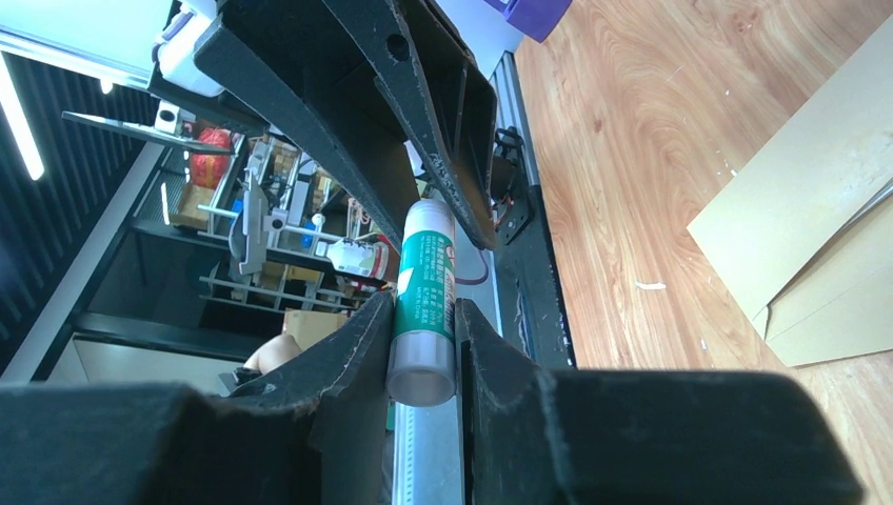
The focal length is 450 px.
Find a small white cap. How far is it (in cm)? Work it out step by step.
Location: (419, 383)
Opposite edges: (421, 330), (421, 406)
Size in pixels = 406 - 330 = 76 px
Actual size ~ 2.0 cm
Distance from the camera = focal length * actual size / size in pixels = 450 * 2.0 / 76 = 11.8 cm
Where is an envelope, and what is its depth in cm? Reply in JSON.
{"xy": [792, 231], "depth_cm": 27.2}
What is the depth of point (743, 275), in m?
0.30
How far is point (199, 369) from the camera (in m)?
4.06
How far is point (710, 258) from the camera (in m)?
0.32
